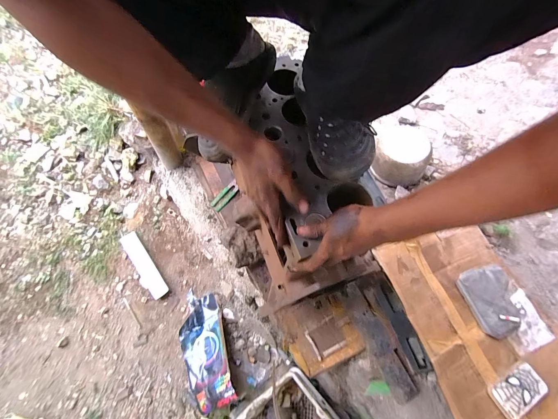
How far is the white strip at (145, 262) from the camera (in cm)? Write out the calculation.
Edges: (124, 234), (162, 297)
Actual span ≈ 37.8 cm
Span in pixels = √((162 − 124)² + (297 − 234)²) = 74 px
Focal length ≈ 270 px
Distance from the camera = focal length × actual span ÷ span in pixels = 270 × 37.8 ÷ 74 = 137.9 cm
